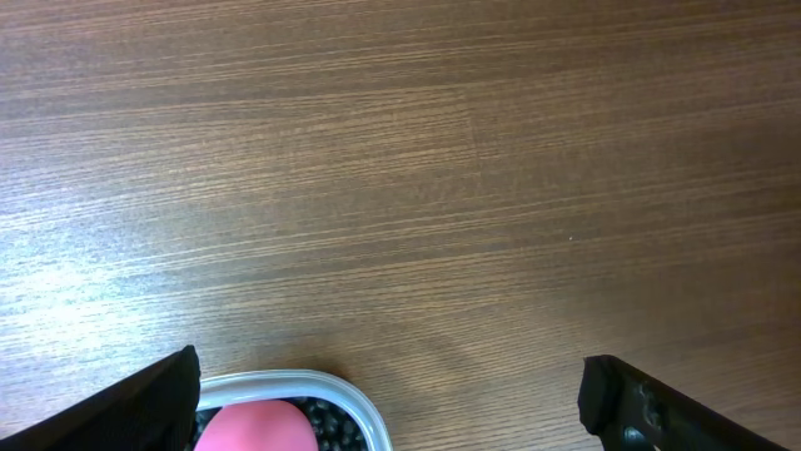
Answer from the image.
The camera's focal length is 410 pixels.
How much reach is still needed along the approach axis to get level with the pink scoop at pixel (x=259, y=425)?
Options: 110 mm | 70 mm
70 mm
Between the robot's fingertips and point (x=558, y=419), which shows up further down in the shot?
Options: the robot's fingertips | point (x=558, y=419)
point (x=558, y=419)
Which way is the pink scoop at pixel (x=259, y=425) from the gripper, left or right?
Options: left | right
left
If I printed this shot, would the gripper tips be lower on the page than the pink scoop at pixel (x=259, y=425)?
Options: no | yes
no
